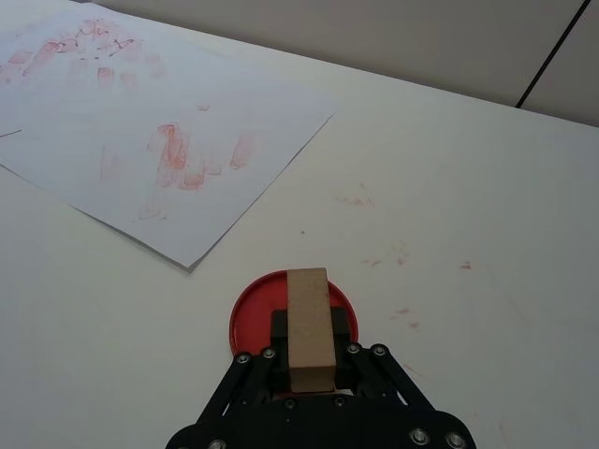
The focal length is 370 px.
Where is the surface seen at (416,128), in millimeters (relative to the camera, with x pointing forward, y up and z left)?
(320, 84, -101)

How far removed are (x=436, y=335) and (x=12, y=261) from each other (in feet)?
0.82

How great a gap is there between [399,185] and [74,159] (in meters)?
0.23

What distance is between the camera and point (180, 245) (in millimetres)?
230

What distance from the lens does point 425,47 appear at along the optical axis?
36.7cm

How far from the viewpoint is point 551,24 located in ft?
1.11

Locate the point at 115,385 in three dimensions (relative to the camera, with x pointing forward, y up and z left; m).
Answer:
(0.185, -0.082, 0.094)

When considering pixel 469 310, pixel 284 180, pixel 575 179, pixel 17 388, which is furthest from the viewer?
pixel 575 179

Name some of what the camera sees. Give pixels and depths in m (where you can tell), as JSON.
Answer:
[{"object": "stamp", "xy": [309, 306]}, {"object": "counter", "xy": [486, 178], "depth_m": 0.296}, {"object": "round red disc", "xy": [254, 315], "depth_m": 0.203}]

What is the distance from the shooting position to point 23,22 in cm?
32.8

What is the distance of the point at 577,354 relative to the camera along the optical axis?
22.5cm

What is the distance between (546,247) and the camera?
267 mm

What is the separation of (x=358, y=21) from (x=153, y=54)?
0.647 feet

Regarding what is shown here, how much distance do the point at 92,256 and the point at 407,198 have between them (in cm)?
21.6

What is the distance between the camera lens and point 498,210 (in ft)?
0.92

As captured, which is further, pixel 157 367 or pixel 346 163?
pixel 346 163

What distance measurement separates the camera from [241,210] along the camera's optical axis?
25.2 centimetres

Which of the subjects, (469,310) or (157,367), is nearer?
(157,367)
